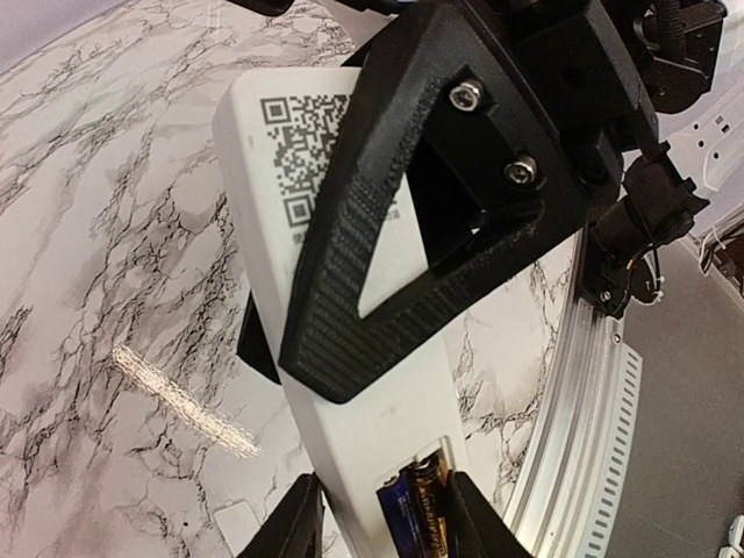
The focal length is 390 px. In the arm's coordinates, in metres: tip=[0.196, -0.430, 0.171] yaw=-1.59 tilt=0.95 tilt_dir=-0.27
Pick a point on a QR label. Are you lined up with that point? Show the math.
QR label: pixel (305, 151)
Spot straight below the gripper: (383, 491)
Error right in the picture ≈ -0.030 m
Error up in the picture ≈ 0.057 m
Picture right, in the arm's axes = (cos(yaw), sin(yaw)) = (cos(-1.59), sin(-1.59)) = (-0.019, -1.000)
Picture up, in the arm's axes = (-sin(yaw), cos(yaw)) = (1.000, -0.019)
Move = error right × picture right + error up × picture up = -0.030 × (-0.019, -1.000) + 0.057 × (1.000, -0.019) = (0.058, 0.029) m
Goal = tip + move = (0.196, -0.430) + (0.058, 0.029) = (0.254, -0.401) m
Distance to move = √(0.058² + 0.029²) = 0.065 m
Lined up (within 0.02 m)? 0.065 ≥ 0.02, so no
